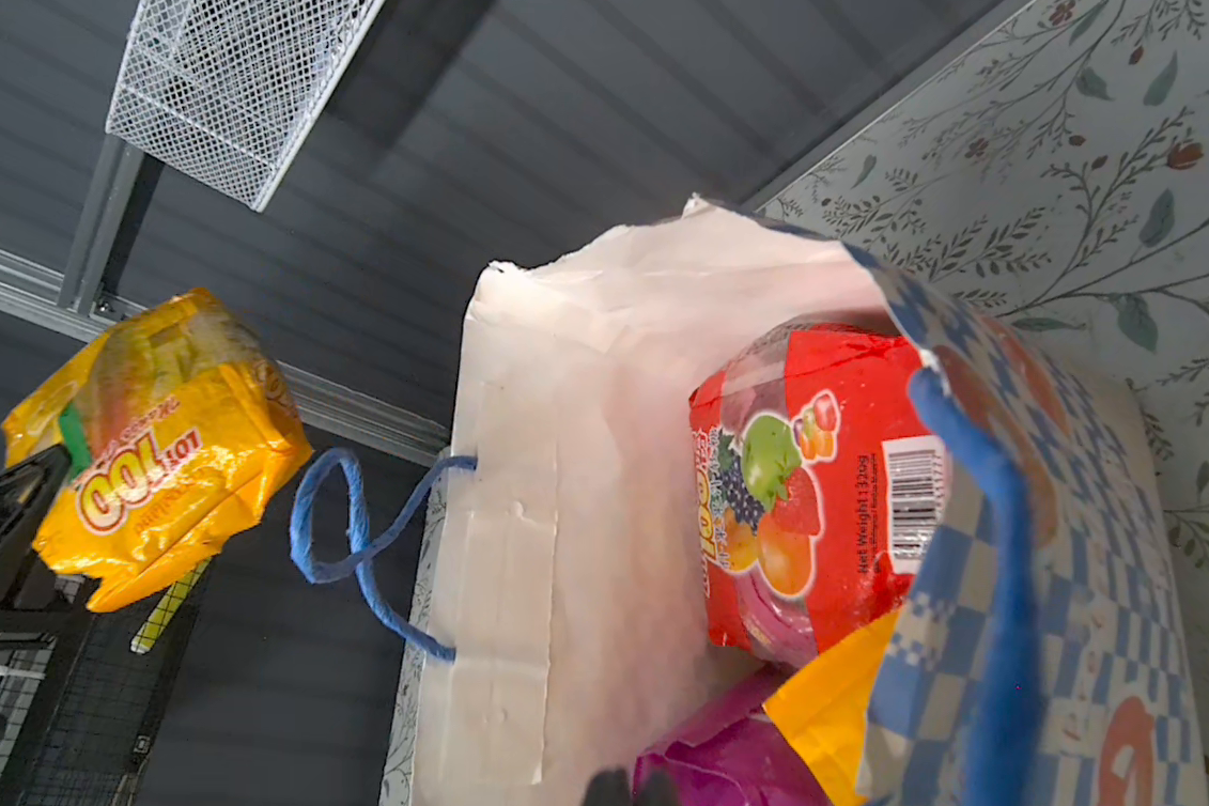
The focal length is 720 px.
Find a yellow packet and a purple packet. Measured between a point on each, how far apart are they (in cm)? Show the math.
Yellow packet: pixel (168, 404), depth ≈ 38.1 cm
Purple packet: pixel (753, 801), depth ≈ 27.5 cm
Gap in the image plane ≈ 32.5 cm
Depth gap = 38.1 − 27.5 = 10.6 cm
Straight-line distance = √(gap in the image plane² + depth gap²) = √(32.5² + 10.6²) = 34.2 cm
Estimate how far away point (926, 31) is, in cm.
56.3
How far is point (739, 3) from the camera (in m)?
0.55
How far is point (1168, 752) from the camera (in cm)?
22.1
